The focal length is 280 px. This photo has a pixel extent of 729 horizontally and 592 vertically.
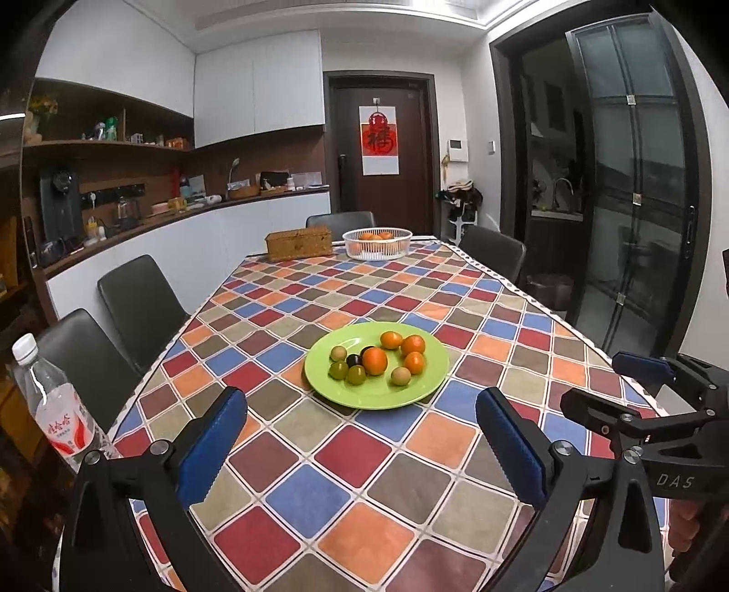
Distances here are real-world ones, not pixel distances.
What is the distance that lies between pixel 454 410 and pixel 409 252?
0.785m

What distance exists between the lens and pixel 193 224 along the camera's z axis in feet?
4.864

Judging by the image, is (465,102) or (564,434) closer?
(564,434)

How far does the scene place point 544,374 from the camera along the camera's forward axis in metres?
0.375

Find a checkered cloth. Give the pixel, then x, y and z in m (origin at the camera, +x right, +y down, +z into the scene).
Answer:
(365, 492), at (0.004, 0.187, 0.243)

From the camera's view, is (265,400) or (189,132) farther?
(189,132)

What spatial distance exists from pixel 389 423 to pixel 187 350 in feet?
1.427

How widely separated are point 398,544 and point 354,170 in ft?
8.369

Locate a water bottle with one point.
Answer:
(55, 410)

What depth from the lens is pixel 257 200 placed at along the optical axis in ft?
6.118

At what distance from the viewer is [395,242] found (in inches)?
37.11

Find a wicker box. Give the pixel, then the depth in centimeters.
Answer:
[299, 244], 103.1 centimeters

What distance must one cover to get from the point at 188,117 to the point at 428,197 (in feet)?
7.202

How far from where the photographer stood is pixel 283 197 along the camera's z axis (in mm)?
1890

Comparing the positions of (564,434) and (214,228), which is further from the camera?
(214,228)

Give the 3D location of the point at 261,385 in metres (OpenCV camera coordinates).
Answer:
(-0.156, 0.117, 0.407)

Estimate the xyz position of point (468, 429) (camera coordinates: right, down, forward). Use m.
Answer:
(0.132, 0.148, 0.306)

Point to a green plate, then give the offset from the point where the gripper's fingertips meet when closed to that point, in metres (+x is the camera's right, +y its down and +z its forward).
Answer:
(428, 383), offset (0.093, 0.066, 0.238)

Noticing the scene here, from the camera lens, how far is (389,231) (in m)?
1.122

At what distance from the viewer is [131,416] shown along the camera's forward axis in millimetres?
318

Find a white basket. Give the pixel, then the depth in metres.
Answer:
[377,244], 0.918 metres

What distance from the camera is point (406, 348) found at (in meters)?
0.428
